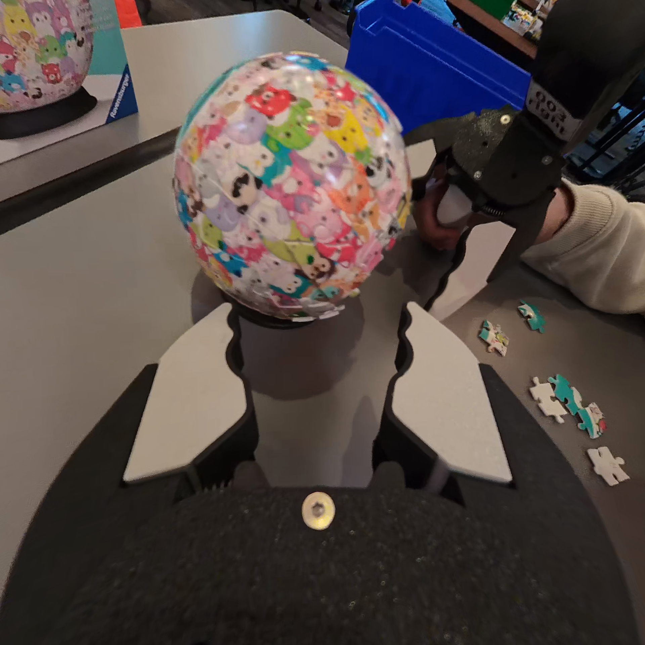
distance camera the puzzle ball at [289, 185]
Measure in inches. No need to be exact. 4 inches.
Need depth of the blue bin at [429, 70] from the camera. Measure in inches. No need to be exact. 12 inches.
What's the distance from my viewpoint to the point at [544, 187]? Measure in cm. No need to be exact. 18 centimeters.
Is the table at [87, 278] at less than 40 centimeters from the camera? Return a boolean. True
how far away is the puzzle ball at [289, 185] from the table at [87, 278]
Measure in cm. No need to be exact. 15 centimeters.
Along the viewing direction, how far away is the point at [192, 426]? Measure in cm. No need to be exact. 7 centimeters.
